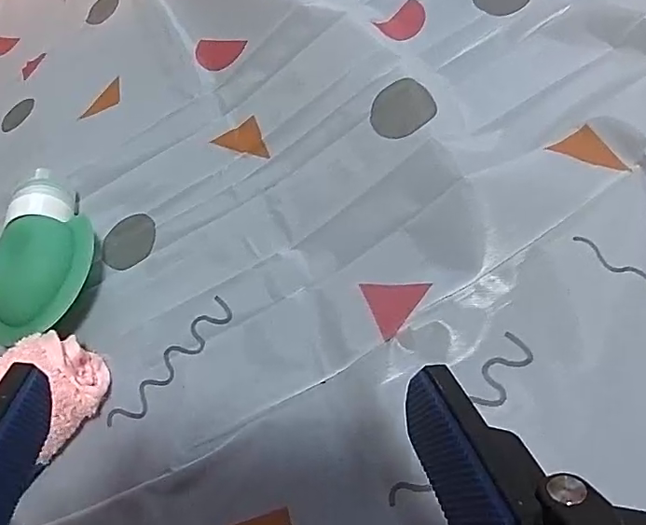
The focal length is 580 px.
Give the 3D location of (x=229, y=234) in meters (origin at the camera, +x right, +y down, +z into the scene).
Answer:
(-0.041, -0.012, 0.249)

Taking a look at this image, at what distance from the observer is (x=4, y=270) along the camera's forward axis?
231 mm

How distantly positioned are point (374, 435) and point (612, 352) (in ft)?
0.28

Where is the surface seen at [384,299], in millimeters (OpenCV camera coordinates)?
(23, 14, 211)

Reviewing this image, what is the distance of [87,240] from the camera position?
0.801 ft

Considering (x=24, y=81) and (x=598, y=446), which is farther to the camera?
(x=24, y=81)

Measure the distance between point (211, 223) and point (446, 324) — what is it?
11.5cm

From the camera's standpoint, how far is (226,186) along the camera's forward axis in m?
0.26

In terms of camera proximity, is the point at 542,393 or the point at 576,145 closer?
the point at 542,393

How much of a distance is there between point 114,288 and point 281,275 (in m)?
0.08

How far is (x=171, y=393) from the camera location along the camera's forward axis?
21.8cm

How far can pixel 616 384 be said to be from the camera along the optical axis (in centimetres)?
17.2

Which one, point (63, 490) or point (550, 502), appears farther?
point (63, 490)

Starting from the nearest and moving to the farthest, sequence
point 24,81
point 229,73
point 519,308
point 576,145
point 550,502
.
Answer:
point 550,502
point 519,308
point 576,145
point 229,73
point 24,81

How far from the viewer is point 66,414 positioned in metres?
0.21

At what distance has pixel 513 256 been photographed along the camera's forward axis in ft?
0.67

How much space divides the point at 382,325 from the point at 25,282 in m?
0.15

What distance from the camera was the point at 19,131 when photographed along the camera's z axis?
33.9 cm

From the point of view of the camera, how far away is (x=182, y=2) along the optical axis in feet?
1.09

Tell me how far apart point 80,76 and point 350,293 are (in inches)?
9.92

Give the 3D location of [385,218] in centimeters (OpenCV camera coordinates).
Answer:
(2.5, -1.7, 22.5)

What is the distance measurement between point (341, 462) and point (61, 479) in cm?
11.8

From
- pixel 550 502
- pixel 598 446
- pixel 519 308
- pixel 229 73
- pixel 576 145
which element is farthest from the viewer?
pixel 229 73
